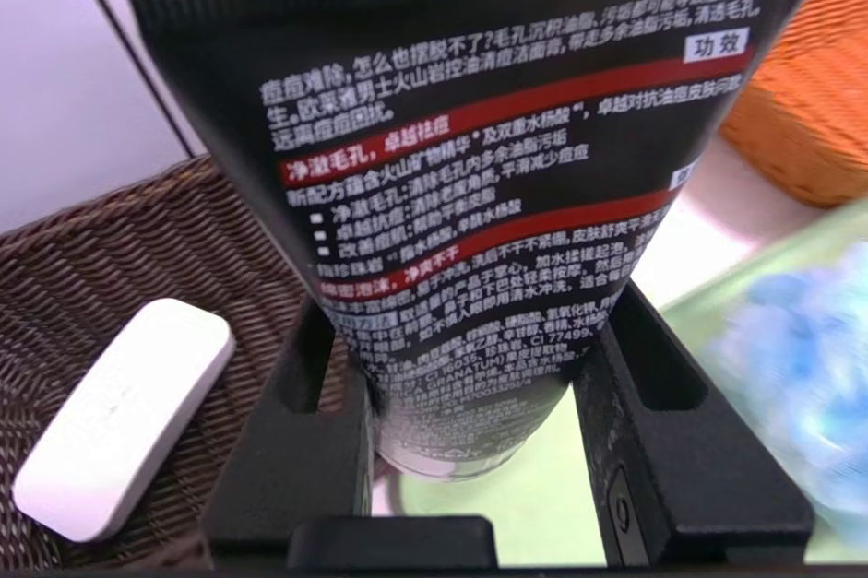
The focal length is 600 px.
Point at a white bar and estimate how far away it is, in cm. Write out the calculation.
Position in the image: (123, 416)
Edges: (75, 385), (173, 447)
Size in the image = √((173 - 75)² + (447 - 385)²) = 116 px
Physical size ≈ 6.3 cm
Depth = focal length × physical size / size in the image = 600 × 6.3 / 116 = 32.6 cm
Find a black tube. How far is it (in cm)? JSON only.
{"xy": [473, 192], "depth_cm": 7.6}
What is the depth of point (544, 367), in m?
0.12
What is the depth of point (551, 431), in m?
0.33
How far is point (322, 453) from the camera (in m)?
0.10
